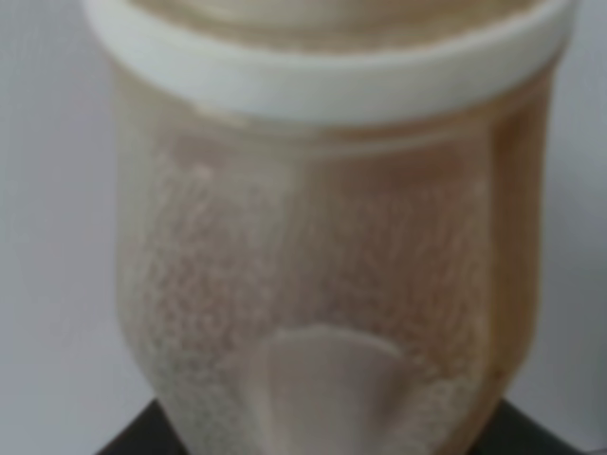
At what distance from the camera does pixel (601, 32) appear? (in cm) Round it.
Approx. 18 cm
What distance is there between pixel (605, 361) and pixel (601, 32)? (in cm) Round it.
Approx. 11 cm
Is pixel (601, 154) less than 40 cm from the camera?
Yes
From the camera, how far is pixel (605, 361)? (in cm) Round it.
Approx. 20 cm
